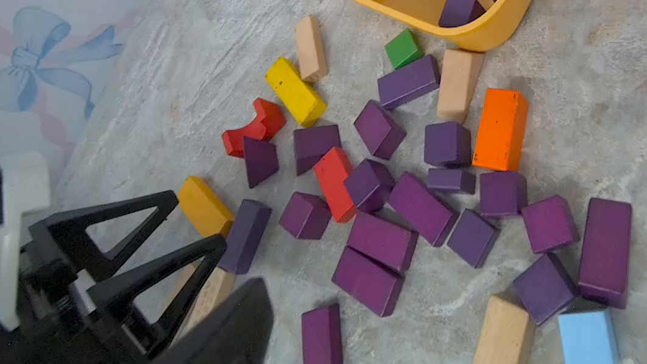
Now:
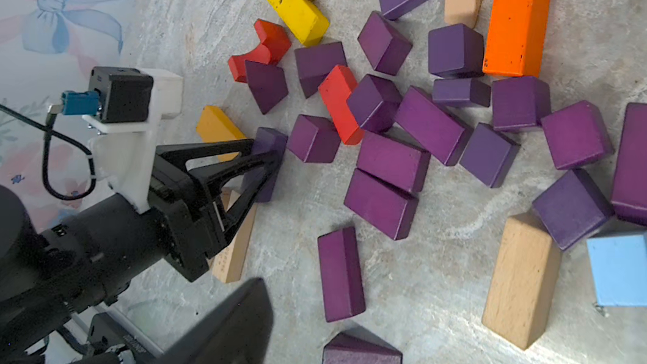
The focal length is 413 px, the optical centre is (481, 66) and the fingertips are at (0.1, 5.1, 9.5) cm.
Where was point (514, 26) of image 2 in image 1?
[500, 128]
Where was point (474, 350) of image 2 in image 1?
out of view
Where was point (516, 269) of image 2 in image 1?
[497, 342]
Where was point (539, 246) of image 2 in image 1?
[518, 321]
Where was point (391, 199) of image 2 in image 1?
[380, 276]
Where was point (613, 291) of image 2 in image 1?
[579, 362]
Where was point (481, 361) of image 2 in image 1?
out of view
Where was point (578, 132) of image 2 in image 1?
[551, 221]
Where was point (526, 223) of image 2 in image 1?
[507, 300]
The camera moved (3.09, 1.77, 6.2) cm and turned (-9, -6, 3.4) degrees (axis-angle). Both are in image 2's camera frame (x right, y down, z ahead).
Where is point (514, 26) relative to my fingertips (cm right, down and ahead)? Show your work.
Same point in image 1: (500, 128)
Lens distortion: small, but non-square pixels can throw off triangulation
Depth by eye ≈ 28.3 cm
Right of the camera = (x - centre x) × depth / focal length = (514 - 481) × 28.3 / 413 = 2.3 cm
Down from the camera = (y - centre y) × depth / focal length = (26 - 66) × 28.3 / 413 = -2.7 cm
Offset = (right, down, depth) - fingertips = (2.3, -2.7, 28.3) - (0.1, 5.1, 9.5) = (2.2, -7.8, 18.8) cm
Is that point where the fingertips would close? no
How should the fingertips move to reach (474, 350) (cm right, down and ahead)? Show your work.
Same point in image 1: out of view, so can't triangulate
Depth by eye ≈ 28.6 cm
Right of the camera ≈ -0.5 cm
Down from the camera ≈ 18.3 cm
Offset = (right, down, depth) - fingertips = (-0.5, 18.3, 28.6) - (0.1, 5.1, 9.5) = (-0.6, 13.2, 19.1) cm
Is that point where the fingertips would close? no
